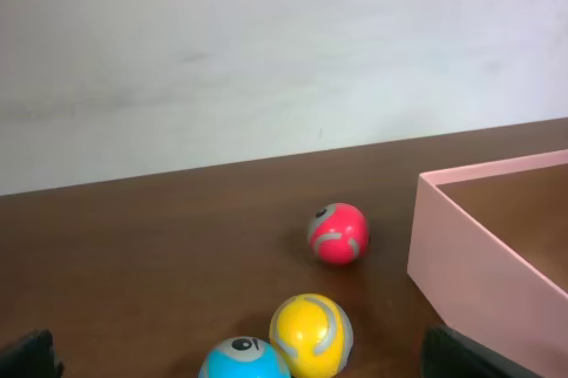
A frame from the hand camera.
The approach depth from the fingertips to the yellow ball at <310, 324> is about 12.1 cm.
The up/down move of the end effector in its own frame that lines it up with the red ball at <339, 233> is 9.8 cm down.
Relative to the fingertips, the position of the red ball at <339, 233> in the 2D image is higher.
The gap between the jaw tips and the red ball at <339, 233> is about 26.8 cm.
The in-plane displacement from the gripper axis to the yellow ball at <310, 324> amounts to 4.4 cm to the right and 10.4 cm down.
